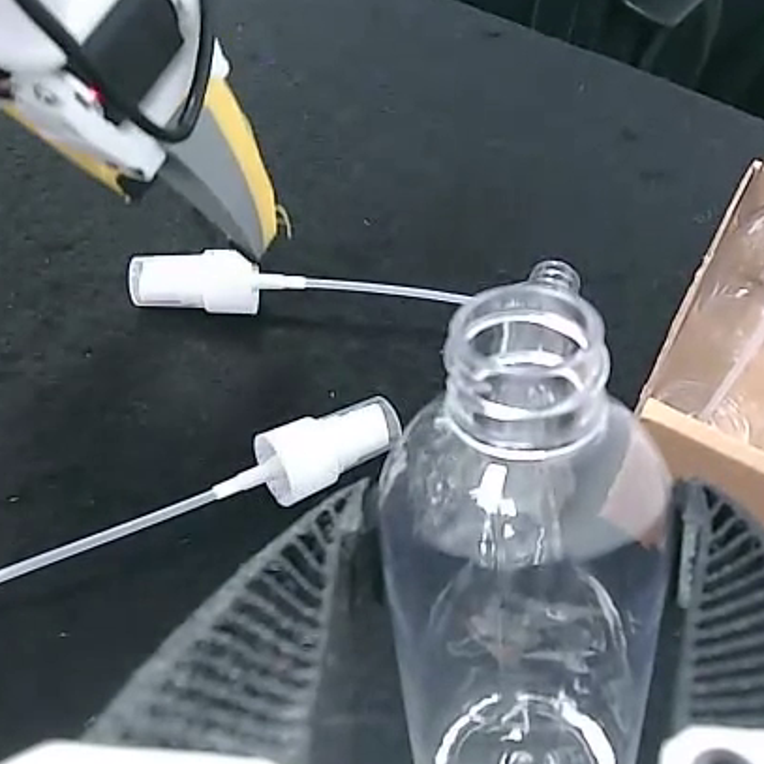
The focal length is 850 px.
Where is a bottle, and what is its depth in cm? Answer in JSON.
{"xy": [524, 498], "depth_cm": 10.7}
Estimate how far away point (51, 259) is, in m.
0.320
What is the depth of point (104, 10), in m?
0.190
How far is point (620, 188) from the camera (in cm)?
40.6
